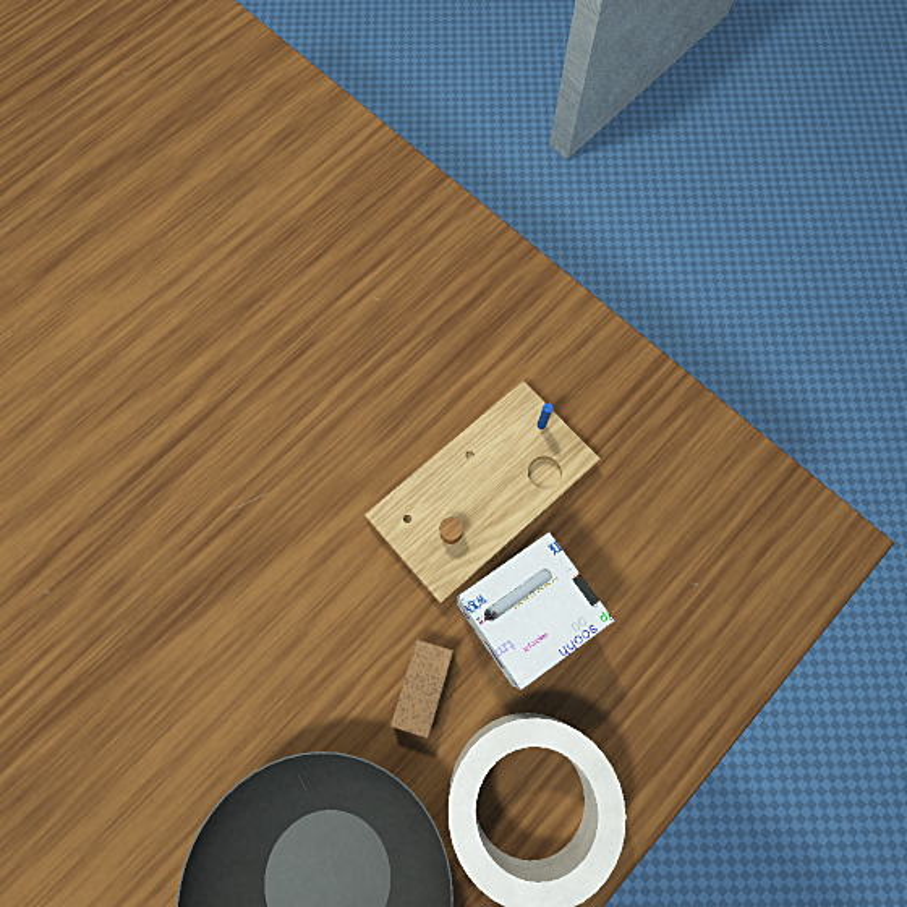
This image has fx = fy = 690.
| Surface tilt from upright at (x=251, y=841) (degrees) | 53° |
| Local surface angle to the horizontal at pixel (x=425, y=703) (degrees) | 0° |
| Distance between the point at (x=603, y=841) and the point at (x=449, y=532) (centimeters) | 21.5 centimeters |
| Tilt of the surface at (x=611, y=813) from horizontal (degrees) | 0° |
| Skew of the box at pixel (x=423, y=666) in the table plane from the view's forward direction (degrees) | 17° |
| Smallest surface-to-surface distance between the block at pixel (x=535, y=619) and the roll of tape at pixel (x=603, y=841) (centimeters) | 1.9 centimeters |
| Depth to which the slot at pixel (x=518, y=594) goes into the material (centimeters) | 1.2 centimeters |
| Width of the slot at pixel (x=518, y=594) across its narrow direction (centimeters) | 0.9 centimeters |
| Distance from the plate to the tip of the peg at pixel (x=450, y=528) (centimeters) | 1.8 centimeters |
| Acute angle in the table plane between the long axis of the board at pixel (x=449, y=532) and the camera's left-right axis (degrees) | 42° |
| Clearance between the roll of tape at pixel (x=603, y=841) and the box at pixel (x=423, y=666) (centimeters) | 2.5 centimeters |
